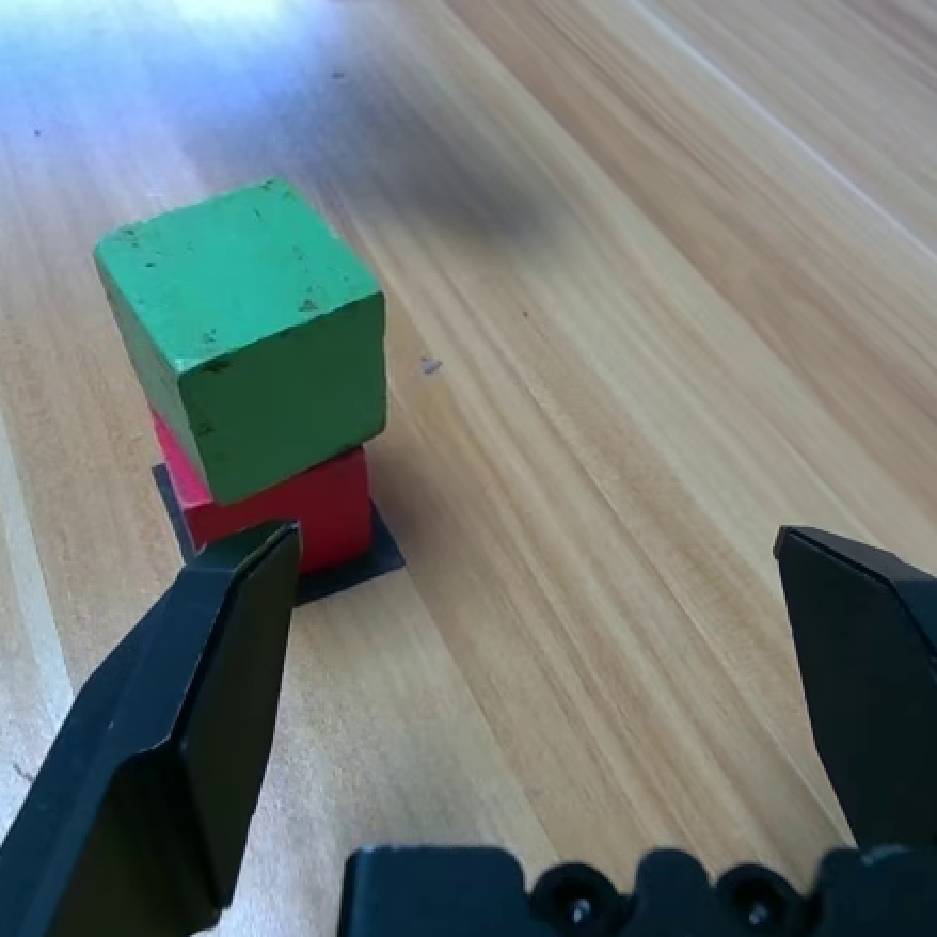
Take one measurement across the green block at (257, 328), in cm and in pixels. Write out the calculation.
Actual size ≈ 5.4 cm
Edges: (202, 204), (317, 464)
Apparent size = √((317 − 202)² + (464 − 204)²) = 284 px
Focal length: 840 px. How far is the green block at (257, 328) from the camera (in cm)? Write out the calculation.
Distance from the camera = focal length × actual size ÷ apparent size = 840 × 5.4 ÷ 284 = 16.0 cm
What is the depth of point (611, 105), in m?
0.34
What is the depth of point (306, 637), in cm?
19.8
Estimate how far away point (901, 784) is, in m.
0.09
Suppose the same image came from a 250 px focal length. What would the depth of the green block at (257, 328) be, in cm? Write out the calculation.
Distance from the camera = focal length × actual size ÷ apparent size = 250 × 5.4 ÷ 284 = 4.8 cm
